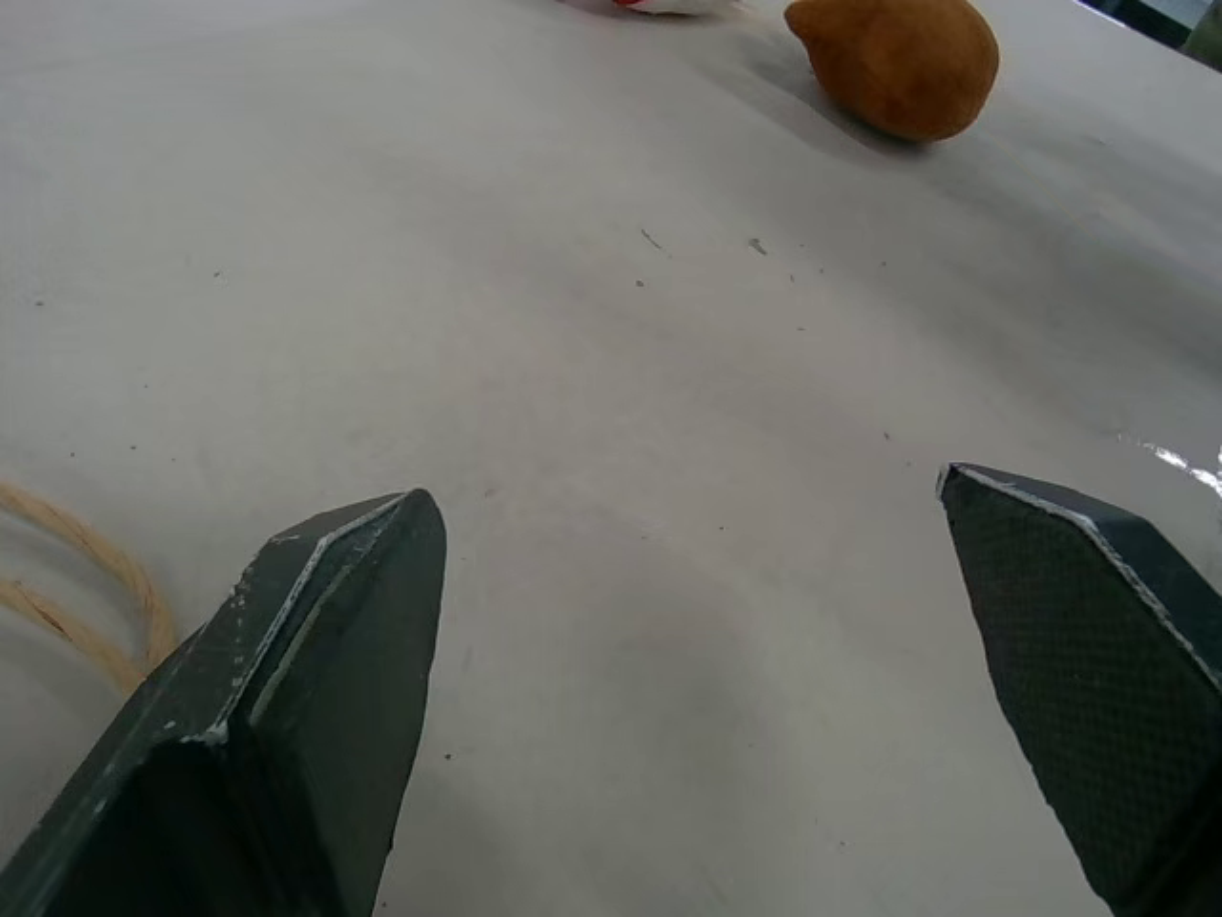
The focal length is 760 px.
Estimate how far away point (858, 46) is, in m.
0.286
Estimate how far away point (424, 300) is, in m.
0.174
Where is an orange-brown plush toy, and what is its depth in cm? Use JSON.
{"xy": [909, 65], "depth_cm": 28.4}
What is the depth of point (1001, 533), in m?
0.087
